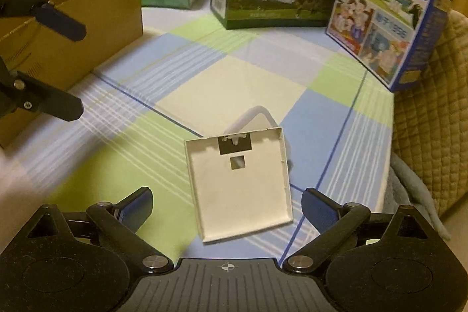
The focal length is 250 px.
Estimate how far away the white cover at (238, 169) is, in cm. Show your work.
Actual size: about 9.0 cm
Opposite edges: (233, 133), (248, 235)
Size in the image = sqrt((248 - 233)^2 + (235 - 133)^2) = 103 px
Distance = focal length * actual size / size in the image = 250 * 9.0 / 103 = 21.8 cm
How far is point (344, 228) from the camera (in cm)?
7.2
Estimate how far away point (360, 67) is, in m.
0.43
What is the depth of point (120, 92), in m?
0.33
